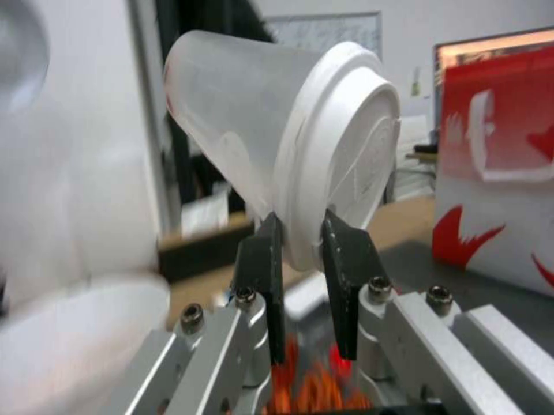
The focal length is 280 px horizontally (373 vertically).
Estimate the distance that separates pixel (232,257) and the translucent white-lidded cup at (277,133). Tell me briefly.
The distance is about 550 mm.
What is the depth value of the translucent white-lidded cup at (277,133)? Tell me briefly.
I'd estimate 134 mm.
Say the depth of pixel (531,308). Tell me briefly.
It's roughly 418 mm from the lens.
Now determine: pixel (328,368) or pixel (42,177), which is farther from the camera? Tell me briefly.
Farther: pixel (42,177)
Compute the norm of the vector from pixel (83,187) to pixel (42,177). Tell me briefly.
About 81 mm apart.
